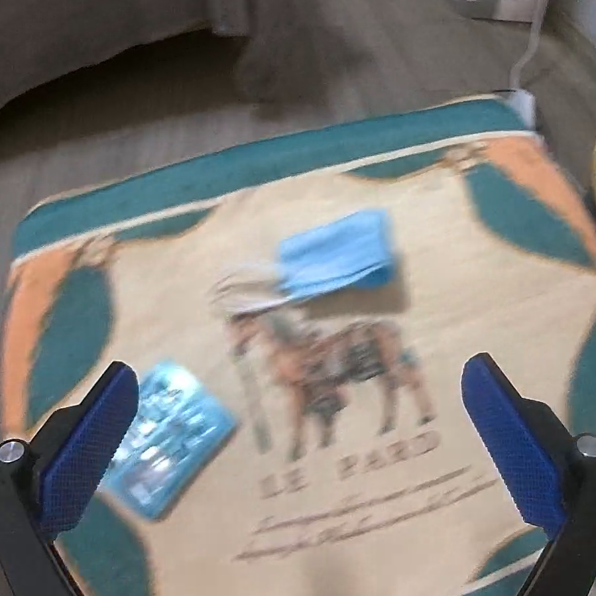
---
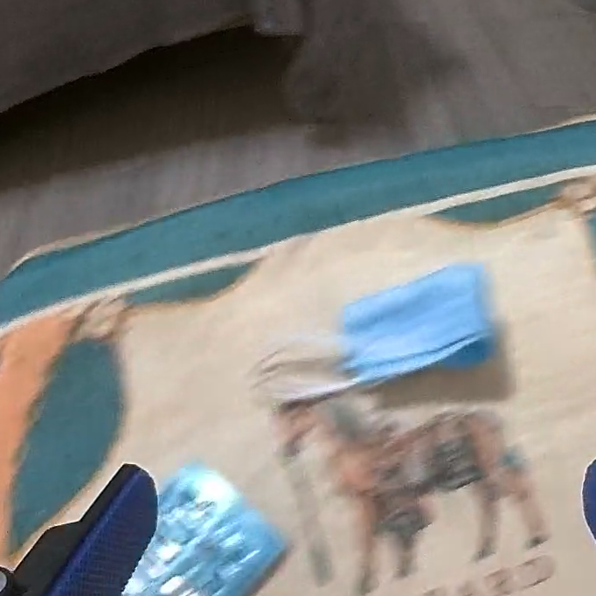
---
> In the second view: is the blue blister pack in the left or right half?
left
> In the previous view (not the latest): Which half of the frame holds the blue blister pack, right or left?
left
